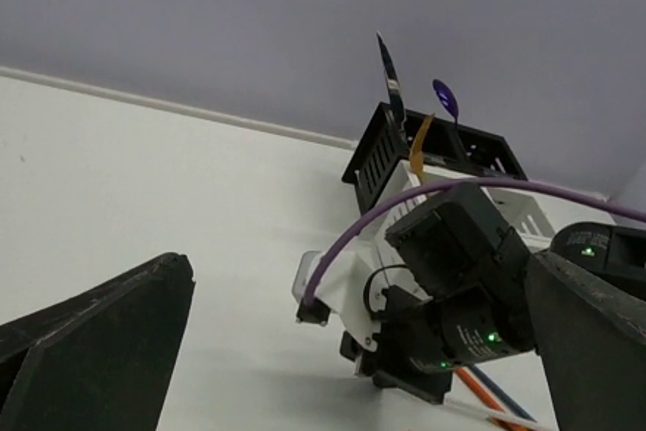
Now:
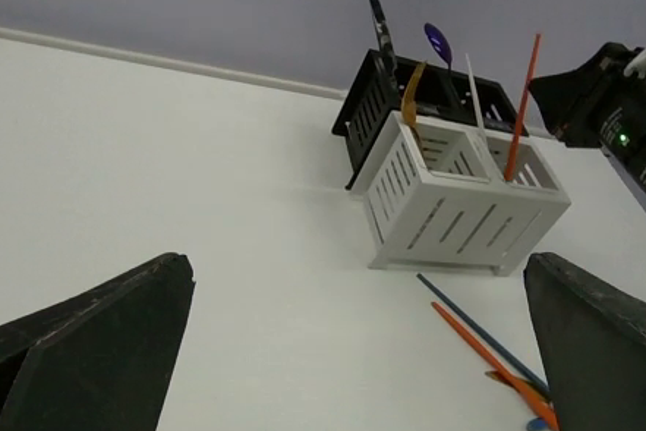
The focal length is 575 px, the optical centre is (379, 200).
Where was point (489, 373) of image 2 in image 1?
[491, 418]
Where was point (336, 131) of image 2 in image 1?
[346, 179]
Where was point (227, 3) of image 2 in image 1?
[248, 57]
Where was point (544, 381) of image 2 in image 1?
[545, 429]
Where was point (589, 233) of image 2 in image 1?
hidden
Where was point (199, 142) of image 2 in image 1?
[216, 185]
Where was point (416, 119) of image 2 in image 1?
[423, 168]
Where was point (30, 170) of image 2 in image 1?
[56, 205]
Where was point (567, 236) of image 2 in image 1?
hidden
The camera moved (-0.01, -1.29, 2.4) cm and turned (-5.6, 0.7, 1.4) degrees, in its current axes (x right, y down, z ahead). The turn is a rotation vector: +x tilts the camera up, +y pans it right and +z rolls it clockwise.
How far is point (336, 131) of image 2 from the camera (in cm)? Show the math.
Match in image 1: (346, 179)
Lens distortion: small
Without the rotation = (346, 179) rotated by (5.6, -0.7, -1.4) degrees = (337, 123)
Parallax in y = 123 - 131 = -8 px, too small to triangulate
Depth ~ 74.6 cm
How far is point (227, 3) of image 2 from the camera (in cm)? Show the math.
Match in image 1: (248, 57)
Lens distortion: small
Without the rotation = (248, 57) rotated by (5.6, -0.7, -1.4) degrees = (232, -1)
Parallax in x = 232 - 227 = 5 px, too small to triangulate
Depth ~ 70.5 cm
